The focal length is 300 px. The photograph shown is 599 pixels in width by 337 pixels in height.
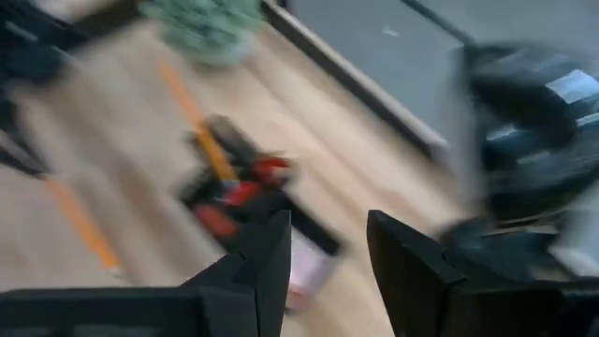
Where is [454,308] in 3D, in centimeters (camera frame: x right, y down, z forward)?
(2.8, 2.6, 5.6)

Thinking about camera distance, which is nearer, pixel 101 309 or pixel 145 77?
pixel 101 309

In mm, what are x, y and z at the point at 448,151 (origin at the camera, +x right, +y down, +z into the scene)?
(214, -27, 451)

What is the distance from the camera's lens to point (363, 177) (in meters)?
0.431

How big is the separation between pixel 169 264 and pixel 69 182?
184 mm

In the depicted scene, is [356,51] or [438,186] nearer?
[438,186]

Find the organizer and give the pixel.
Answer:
(245, 202)

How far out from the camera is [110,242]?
1.235 feet

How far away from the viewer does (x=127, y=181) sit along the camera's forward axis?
410mm

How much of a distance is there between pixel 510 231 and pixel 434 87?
1.241 m

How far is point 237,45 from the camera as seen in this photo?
472mm

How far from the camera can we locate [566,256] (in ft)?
1.274

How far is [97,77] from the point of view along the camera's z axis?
47.6cm

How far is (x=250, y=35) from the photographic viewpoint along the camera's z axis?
517 millimetres

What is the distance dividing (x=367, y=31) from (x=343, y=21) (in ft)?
0.477

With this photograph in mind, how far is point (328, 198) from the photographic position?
41.5 centimetres

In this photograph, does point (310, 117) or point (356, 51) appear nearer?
point (310, 117)

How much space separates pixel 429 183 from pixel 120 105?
1.551 feet
